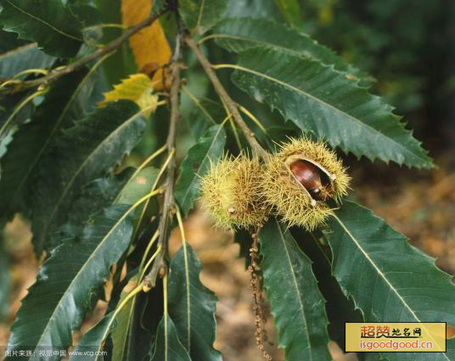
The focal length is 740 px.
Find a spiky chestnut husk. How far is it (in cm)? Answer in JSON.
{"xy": [294, 188], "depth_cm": 48.3}
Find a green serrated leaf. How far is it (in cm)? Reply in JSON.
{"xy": [328, 106], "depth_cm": 55.2}
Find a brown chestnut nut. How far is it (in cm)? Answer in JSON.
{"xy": [308, 177], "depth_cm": 48.5}
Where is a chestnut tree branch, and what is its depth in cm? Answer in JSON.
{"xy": [170, 171], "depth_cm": 55.1}
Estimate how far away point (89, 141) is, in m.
0.598
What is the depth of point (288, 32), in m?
0.637
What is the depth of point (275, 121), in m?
0.750
